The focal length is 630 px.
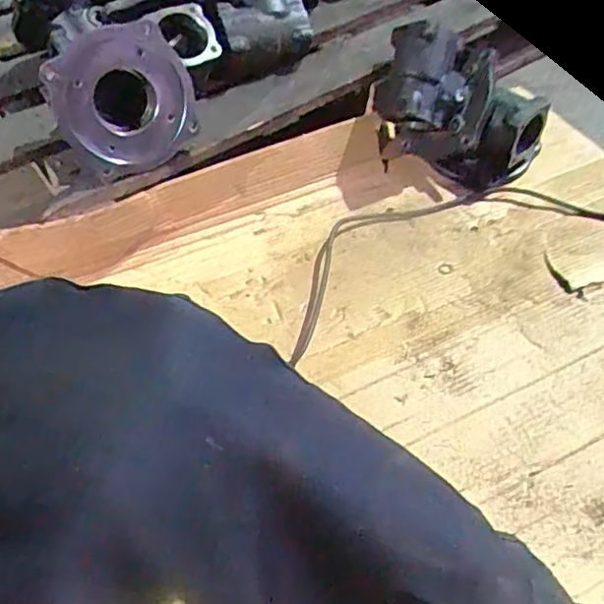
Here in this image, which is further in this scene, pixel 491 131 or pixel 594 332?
pixel 491 131

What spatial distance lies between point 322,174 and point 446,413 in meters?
0.374

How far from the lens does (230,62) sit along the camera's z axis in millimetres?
770

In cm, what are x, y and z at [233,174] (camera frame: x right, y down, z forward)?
(-8.8, -16.4, 80.7)

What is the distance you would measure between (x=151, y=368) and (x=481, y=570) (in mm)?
227

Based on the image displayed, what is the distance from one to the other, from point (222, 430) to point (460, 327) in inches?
20.49

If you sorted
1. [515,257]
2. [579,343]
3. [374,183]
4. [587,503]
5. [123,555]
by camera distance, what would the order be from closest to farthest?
1. [123,555]
2. [587,503]
3. [579,343]
4. [515,257]
5. [374,183]

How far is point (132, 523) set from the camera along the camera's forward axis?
0.711 ft

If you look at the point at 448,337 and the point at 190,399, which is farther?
the point at 448,337

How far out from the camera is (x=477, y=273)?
751mm

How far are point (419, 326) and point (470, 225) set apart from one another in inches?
6.56

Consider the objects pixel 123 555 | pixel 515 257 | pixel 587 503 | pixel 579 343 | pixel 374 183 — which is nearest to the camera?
pixel 123 555

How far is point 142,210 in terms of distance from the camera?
77.1 cm

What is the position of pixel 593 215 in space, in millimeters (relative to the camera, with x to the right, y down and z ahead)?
(359, -106, 773)

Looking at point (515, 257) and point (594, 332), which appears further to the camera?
point (515, 257)

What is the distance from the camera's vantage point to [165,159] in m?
0.764

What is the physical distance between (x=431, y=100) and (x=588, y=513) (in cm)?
49.2

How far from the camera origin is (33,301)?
0.247 meters

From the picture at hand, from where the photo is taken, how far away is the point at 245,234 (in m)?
0.834

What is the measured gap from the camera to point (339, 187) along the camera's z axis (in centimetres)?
85.6

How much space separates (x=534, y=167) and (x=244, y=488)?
0.744 meters

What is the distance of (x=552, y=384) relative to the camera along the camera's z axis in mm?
652

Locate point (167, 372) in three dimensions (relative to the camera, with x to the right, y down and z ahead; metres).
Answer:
(-0.049, 0.026, 0.228)
